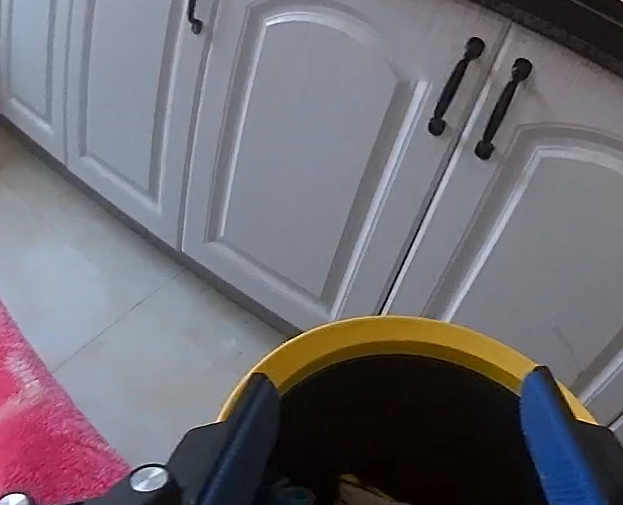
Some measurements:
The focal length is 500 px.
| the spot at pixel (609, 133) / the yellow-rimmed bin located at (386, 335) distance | 0.34 m |
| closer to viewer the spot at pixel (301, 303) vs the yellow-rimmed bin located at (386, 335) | the yellow-rimmed bin located at (386, 335) |
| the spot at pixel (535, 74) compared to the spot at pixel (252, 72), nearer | the spot at pixel (535, 74) |
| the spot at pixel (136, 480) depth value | 0.08 m |
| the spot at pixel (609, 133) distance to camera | 0.44 m |
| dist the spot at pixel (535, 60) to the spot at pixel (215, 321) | 0.74 m |
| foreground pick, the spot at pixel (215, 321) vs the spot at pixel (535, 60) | the spot at pixel (535, 60) |
